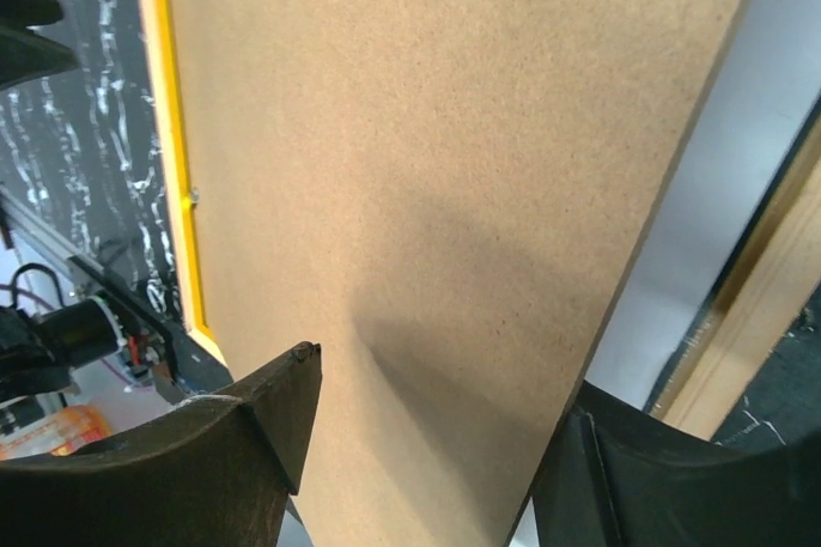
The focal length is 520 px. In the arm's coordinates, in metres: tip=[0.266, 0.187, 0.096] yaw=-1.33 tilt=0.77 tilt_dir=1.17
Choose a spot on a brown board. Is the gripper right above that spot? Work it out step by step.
Brown board: pixel (432, 143)
Going straight down, the gripper lands at: (415, 354)
Error right in the picture: about 0.015 m
Error up in the picture: about 0.062 m
Picture right, in the arm's axes = (cos(yaw), sin(yaw)) = (cos(-1.33), sin(-1.33)) = (0.238, -0.971)
Picture up, in the arm's axes = (-sin(yaw), cos(yaw)) = (0.971, 0.238)
Move = error right * picture right + error up * picture up = 0.015 * (0.238, -0.971) + 0.062 * (0.971, 0.238) = (0.064, 0.000) m
New position = tip + move = (0.266, 0.187) + (0.064, 0.000) = (0.330, 0.187) m
Distance to move = sqrt(0.064^2 + 0.000^2) = 0.064 m
Lined up (within 0.02 m)? 0.064 >= 0.02, so no
